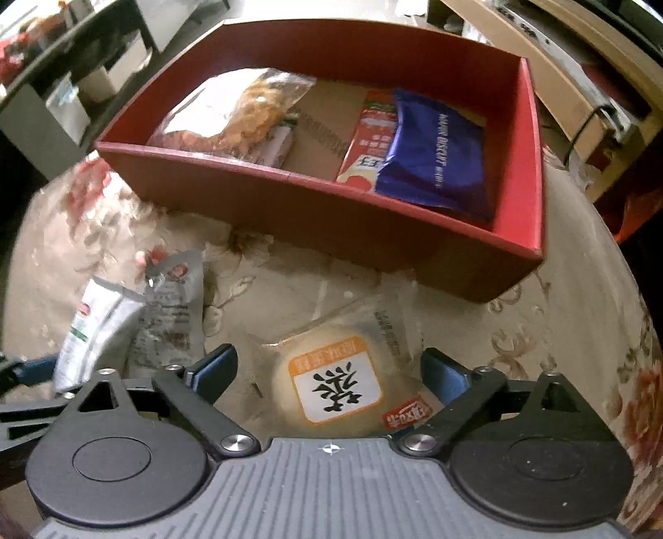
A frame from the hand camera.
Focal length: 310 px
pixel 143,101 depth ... 18.1 cm
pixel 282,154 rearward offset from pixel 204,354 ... 3.2 cm
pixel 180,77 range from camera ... 20.0 cm
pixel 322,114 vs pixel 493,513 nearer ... pixel 493,513
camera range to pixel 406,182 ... 17.4 cm
